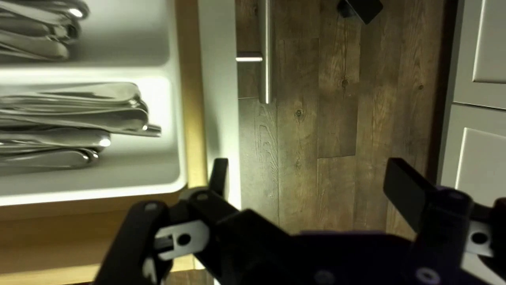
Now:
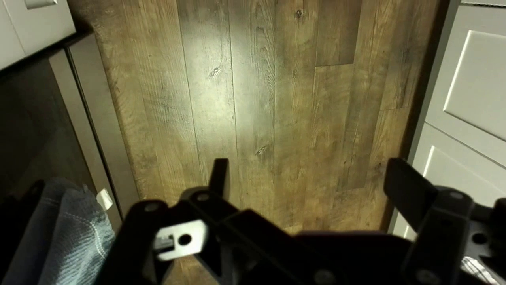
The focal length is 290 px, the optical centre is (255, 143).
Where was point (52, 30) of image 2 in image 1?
hidden
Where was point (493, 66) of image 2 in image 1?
[493, 164]
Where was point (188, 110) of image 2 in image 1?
hidden
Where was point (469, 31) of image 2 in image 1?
[465, 129]
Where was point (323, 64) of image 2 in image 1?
[325, 156]
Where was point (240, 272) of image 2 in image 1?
on the gripper
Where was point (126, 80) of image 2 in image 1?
hidden
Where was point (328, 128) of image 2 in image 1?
[335, 218]
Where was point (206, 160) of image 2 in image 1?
hidden
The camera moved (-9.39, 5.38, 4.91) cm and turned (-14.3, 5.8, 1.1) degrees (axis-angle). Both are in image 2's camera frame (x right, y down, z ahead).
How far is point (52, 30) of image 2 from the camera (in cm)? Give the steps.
In image 1: hidden, so can't triangulate
Estimated depth ≈ 59.3 cm
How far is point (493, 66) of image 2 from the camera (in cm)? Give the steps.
In image 1: (493, 164)
Lens distortion: small
Without the rotation = (493, 164) rotated by (14.3, -5.8, -1.1) degrees = (450, 88)
Shift in x = 450 - 493 = -43 px
Pixels from centre = 450 - 255 = 195 px
Depth = (focal length · move right - pixels from centre · move ahead) / shift = (290 · (-9.39) - 195 · 4.91) / (-43) = (-2723.1 - 957.45) / (-43) = -3680.55 / (-43) = 85.6 cm
